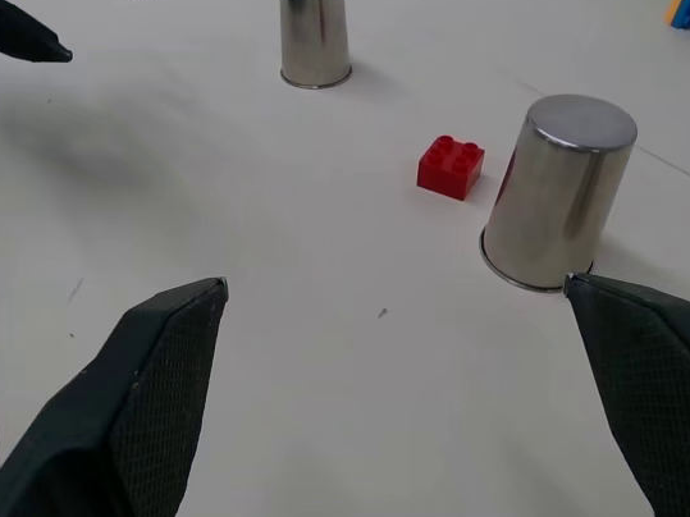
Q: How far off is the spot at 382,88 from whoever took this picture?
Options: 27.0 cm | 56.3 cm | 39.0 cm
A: 39.0 cm
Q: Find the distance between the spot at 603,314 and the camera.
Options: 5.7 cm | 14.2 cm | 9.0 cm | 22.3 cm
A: 9.0 cm
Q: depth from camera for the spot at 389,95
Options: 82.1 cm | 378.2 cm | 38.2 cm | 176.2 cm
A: 38.2 cm
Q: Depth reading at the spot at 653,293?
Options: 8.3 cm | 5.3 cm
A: 8.3 cm
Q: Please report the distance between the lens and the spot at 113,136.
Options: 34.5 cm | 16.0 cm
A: 34.5 cm
